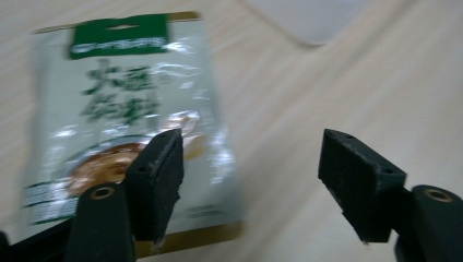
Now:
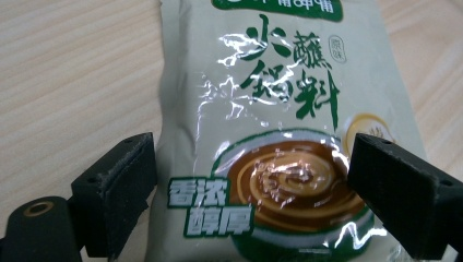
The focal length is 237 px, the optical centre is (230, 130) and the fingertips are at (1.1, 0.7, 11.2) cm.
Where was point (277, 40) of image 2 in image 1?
[113, 76]
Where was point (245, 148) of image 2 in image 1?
[78, 157]
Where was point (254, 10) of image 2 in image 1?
[99, 56]
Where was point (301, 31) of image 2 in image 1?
[136, 65]
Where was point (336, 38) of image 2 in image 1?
[165, 66]
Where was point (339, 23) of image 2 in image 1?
[169, 54]
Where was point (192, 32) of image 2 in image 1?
[49, 80]
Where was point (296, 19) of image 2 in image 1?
[133, 57]
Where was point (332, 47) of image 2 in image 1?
[160, 73]
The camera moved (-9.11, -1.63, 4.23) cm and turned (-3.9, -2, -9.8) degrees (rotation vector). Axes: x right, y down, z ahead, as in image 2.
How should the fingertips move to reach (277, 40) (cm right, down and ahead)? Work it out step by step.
In image 1: (113, 76)
Lens distortion: small
Without the rotation = (113, 76) rotated by (3.9, 2, 9.8) degrees = (133, 41)
Shift in x = 133 − 277 = -144 px
Pixels from centre = 133 − 230 = -97 px
Depth = (focal length × move right − pixels from centre × move ahead) / shift = (237 × (-9.11) − (-97) × 4.23) / (-144) = (-2159.07 − (-410.31)) / (-144) = -1748.76 / (-144) = 12.1 cm
Right of the camera = (x − centre x) × depth / focal length = (277 − 230) × 12.1 / 237 = 2.4 cm
Down from the camera = (y − centre y) × depth / focal length = (40 − 130) × 12.1 / 237 = -4.6 cm
Offset = (right, down, depth) − fingertips = (2.4, -4.6, 12.1) − (1.1, 0.7, 11.2) = (1.3, -5.3, 0.9) cm
Is that point where the fingertips would close? no
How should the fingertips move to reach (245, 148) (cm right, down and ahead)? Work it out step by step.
In image 1: (78, 157)
Lens distortion: small
Without the rotation = (78, 157) rotated by (3.9, 2, 9.8) degrees = (89, 116)
Shift in x = 89 − 245 = -156 px
Pixels from centre = 89 − 230 = -141 px
Depth = (focal length × move right − pixels from centre × move ahead) / shift = (237 × (-9.11) − (-141) × 4.23) / (-156) = (-2159.07 − (-596.43)) / (-156) = -1562.64 / (-156) = 10.0 cm
Right of the camera = (x − centre x) × depth / focal length = (245 − 230) × 10.0 / 237 = 0.6 cm
Down from the camera = (y − centre y) × depth / focal length = (148 − 130) × 10.0 / 237 = 0.8 cm
Offset = (right, down, depth) − fingertips = (0.6, 0.8, 10.0) − (1.1, 0.7, 11.2) = (-0.5, 0.1, -1.2) cm
Is that point where the fingertips would close? yes
